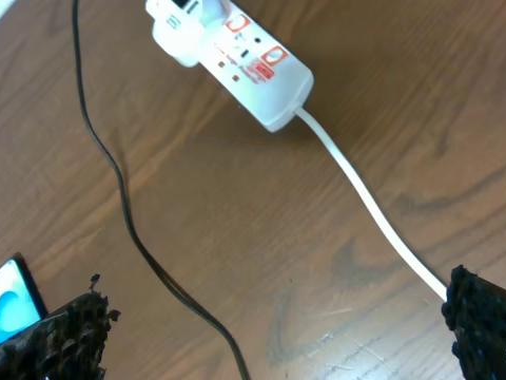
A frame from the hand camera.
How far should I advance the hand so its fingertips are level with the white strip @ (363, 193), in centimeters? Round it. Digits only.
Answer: 20
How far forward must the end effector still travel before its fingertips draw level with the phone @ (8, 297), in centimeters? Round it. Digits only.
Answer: 22
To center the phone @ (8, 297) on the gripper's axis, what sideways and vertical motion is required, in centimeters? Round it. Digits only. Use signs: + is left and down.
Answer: 29, 20
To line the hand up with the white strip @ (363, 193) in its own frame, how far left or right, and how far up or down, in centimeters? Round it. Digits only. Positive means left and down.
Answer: -9, 6
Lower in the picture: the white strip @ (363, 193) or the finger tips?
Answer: the finger tips
